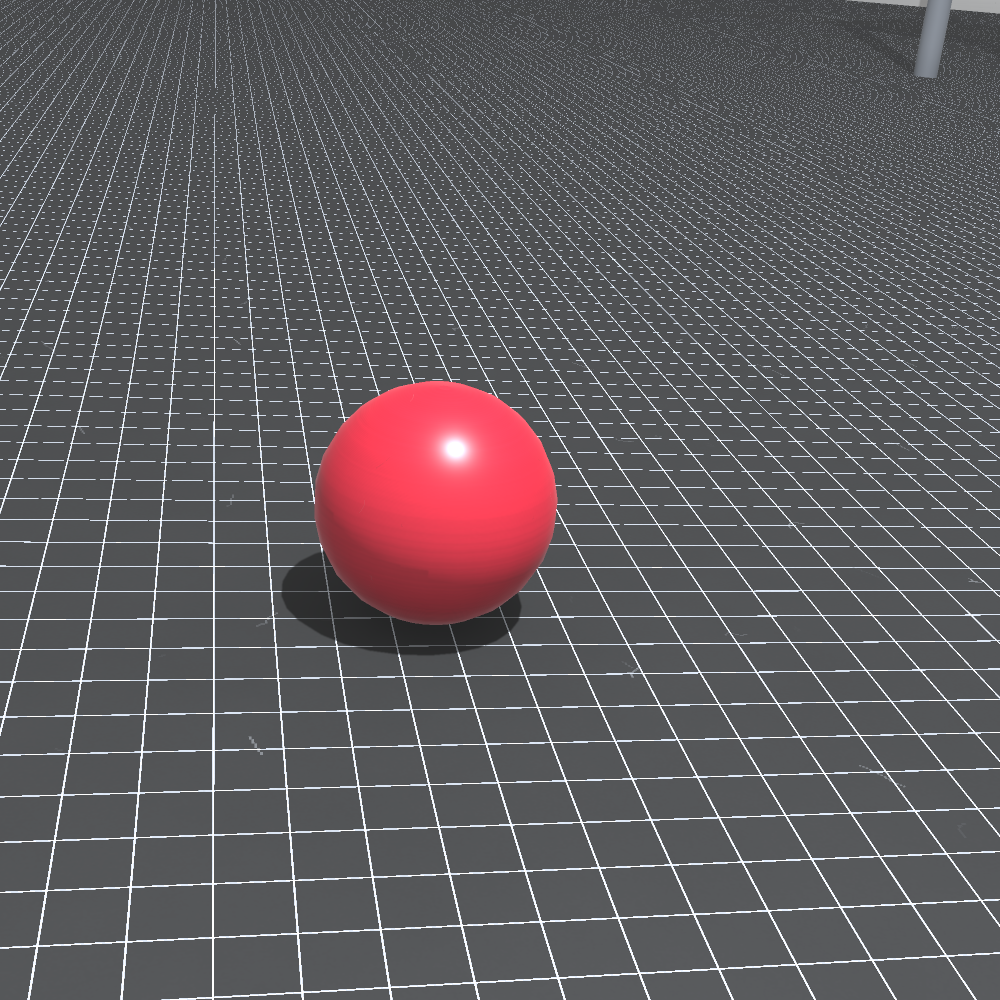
Between pixel (x=368, y=421) and pixel (x=982, y=964), the lens is nearest to pixel (x=982, y=964).
The camera sees the ball located at (x=435, y=502) at a depth of three hundred five millimetres.
Measured from the camera, the closer of pixel (x=782, y=224) and pixel (x=550, y=52) is pixel (x=782, y=224).
